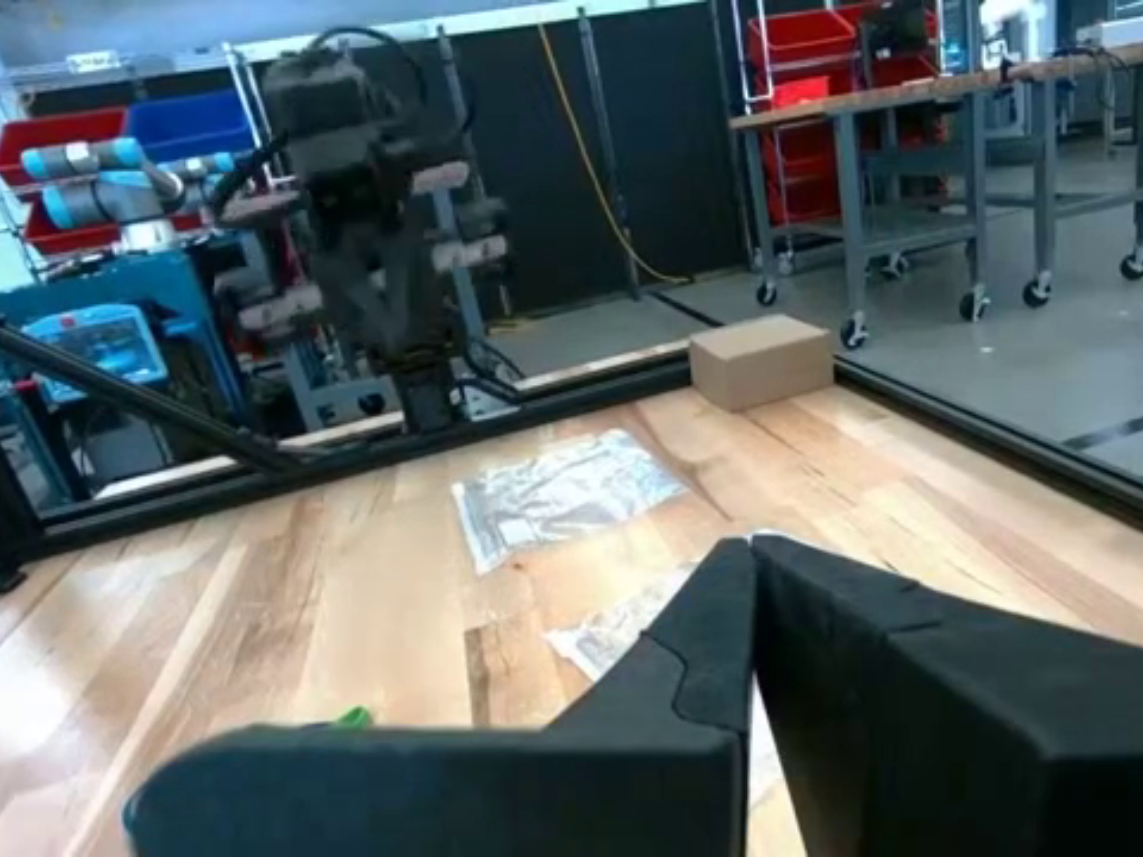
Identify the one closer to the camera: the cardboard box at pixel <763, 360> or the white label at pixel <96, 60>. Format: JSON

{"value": "cardboard box"}

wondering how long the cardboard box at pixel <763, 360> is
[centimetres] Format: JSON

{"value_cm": 12.7}

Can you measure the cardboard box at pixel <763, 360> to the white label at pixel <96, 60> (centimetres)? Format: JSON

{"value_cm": 489.0}

